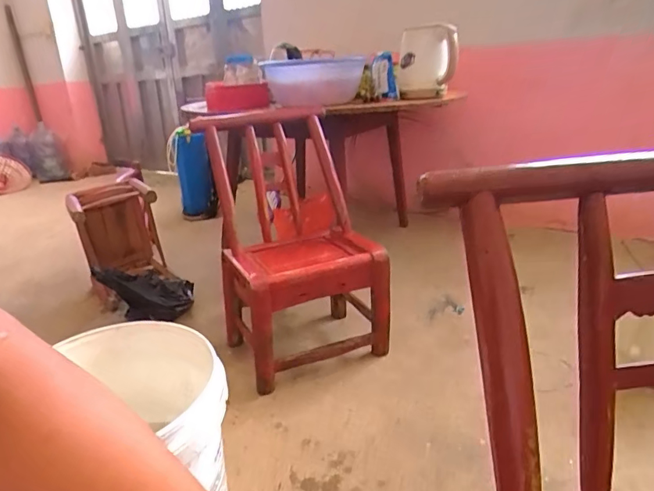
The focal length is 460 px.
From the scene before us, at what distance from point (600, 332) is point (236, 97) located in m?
1.373

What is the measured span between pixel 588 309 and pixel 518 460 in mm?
173

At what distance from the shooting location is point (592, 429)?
48.5cm

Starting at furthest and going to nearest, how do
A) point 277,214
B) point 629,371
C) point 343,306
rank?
point 277,214
point 343,306
point 629,371

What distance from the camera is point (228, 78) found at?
1783 millimetres

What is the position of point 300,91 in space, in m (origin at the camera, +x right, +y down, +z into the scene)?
(-0.089, -0.501, 1.501)

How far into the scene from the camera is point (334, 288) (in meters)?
1.179

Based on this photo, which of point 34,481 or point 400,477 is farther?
point 400,477

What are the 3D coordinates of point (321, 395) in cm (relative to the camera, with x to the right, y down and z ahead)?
(-1.6, 36.9, 114.4)

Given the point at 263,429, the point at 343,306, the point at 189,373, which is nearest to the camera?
the point at 189,373

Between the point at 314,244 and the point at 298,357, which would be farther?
the point at 314,244

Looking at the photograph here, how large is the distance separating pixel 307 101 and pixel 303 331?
2.440ft

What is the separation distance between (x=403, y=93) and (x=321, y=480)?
1.241 m

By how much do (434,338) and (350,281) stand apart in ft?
1.112

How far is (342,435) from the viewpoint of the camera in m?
1.015

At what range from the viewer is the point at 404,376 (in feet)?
3.910

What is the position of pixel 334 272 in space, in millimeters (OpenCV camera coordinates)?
(17, 67, 1149)

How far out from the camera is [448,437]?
100.7 centimetres

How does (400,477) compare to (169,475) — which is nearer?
(169,475)

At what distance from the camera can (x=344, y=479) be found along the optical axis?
903 mm

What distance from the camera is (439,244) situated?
220.4 centimetres

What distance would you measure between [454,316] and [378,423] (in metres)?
0.531

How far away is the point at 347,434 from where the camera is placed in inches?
40.47
